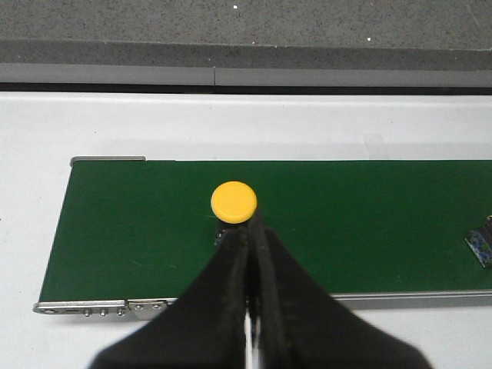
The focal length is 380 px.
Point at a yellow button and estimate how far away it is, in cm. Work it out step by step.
Location: (233, 201)
Edge pixels: (211, 202), (257, 202)
Apparent span = 257 − 211 = 46 px
Real span ≈ 3.8 cm
Distance from the camera = focal length × real span / apparent span = 380 × 3.8 / 46 = 31.4 cm
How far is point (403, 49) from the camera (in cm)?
50.2
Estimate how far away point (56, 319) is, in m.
0.382
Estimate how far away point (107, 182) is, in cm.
39.6
